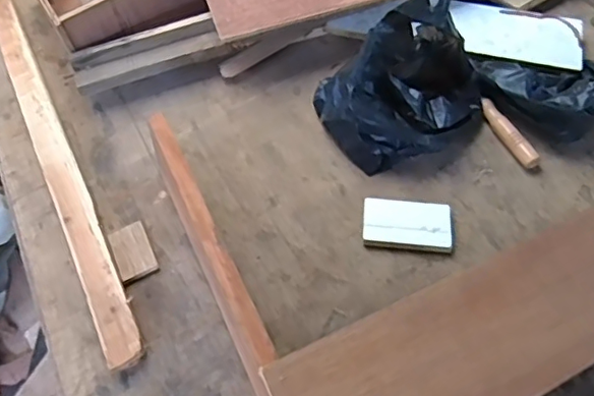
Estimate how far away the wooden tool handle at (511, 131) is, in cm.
74.7
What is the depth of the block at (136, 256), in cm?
67.8
